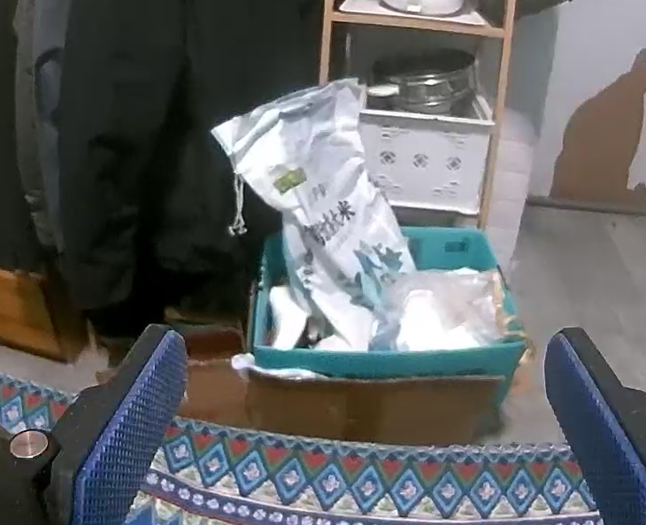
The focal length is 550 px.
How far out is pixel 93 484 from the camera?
0.074 m

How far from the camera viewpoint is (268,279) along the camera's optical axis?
31.08 inches

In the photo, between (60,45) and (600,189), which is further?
(600,189)

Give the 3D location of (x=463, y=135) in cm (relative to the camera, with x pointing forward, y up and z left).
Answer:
(82.2, 19.7, -22.0)

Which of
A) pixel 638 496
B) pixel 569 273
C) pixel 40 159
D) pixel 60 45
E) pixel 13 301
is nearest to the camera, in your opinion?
pixel 638 496

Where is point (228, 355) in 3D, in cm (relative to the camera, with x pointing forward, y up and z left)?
(91.8, -16.0, 16.1)

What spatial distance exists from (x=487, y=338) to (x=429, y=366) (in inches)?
3.35

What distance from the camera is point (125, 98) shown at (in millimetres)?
634

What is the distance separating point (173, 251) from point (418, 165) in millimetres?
410

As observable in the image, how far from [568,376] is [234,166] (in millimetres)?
584

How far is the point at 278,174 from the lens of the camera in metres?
0.662

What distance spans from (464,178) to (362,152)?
7.92 inches

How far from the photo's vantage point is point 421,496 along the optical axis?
0.470 metres

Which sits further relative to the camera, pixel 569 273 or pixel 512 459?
pixel 569 273

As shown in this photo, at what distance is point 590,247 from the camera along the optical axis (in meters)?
1.548

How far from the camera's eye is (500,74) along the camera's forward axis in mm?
785

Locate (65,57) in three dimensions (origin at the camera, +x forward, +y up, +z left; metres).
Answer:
(0.615, 0.253, 0.338)

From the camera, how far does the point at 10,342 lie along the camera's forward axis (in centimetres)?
105.1

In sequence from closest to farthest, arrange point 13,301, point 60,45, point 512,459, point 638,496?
point 638,496 < point 512,459 < point 60,45 < point 13,301

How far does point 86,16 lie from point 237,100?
0.769 ft

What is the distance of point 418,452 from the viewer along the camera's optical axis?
1.638ft

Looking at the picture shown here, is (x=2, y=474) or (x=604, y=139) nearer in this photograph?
(x=2, y=474)

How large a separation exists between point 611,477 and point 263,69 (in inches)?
28.74
